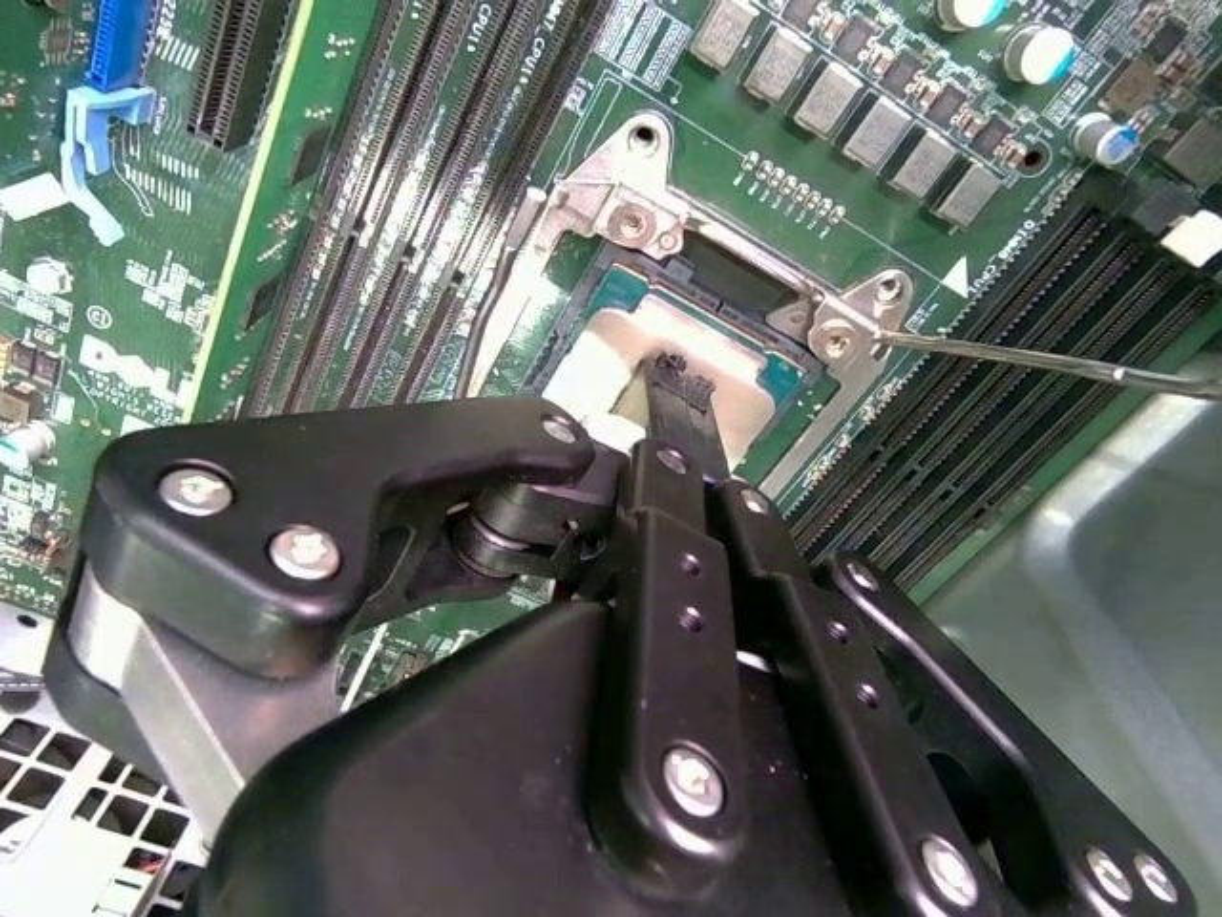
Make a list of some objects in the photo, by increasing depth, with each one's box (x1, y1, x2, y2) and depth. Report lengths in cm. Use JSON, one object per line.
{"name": "silver capacitor", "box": [1002, 23, 1079, 86], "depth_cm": 11.9}
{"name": "silver capacitor", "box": [1071, 113, 1140, 168], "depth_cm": 12.5}
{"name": "blue plastic clip", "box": [59, 88, 157, 246], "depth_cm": 12.6}
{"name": "green motherboard", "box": [0, 0, 1222, 613], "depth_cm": 14.5}

